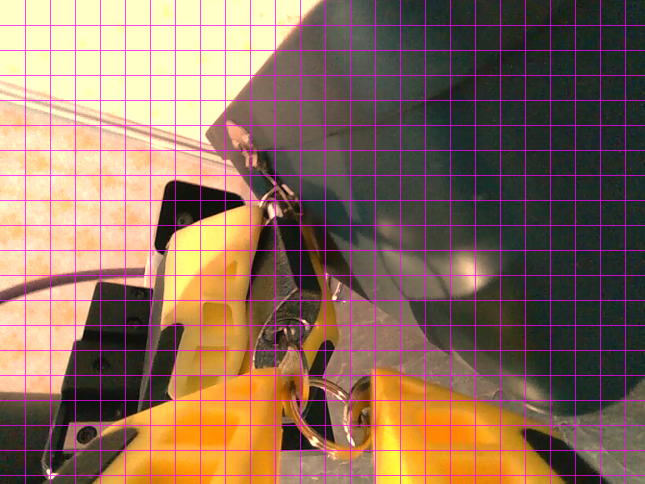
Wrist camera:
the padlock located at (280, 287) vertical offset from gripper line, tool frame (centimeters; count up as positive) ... 2.0
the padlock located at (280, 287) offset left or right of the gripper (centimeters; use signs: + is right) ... -1.1
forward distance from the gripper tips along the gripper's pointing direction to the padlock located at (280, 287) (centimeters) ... 1.2
